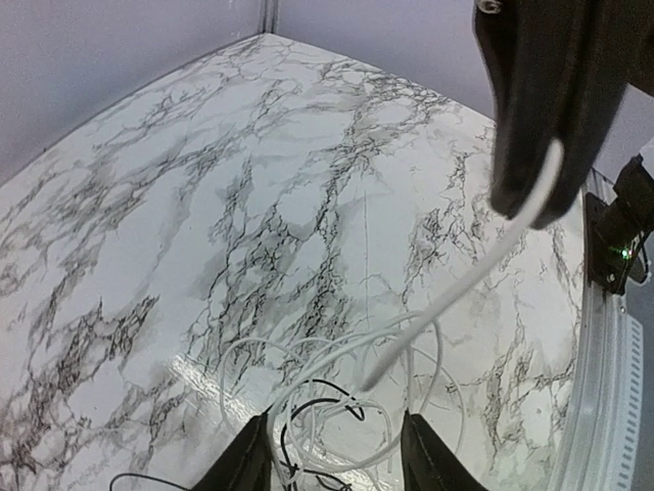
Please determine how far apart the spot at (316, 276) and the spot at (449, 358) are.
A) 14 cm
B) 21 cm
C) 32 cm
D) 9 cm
A
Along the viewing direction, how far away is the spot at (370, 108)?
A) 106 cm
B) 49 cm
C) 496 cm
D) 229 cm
B
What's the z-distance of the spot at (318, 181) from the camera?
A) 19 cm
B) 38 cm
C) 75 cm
B
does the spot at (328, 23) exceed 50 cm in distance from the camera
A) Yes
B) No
A
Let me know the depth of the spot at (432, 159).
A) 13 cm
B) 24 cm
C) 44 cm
C
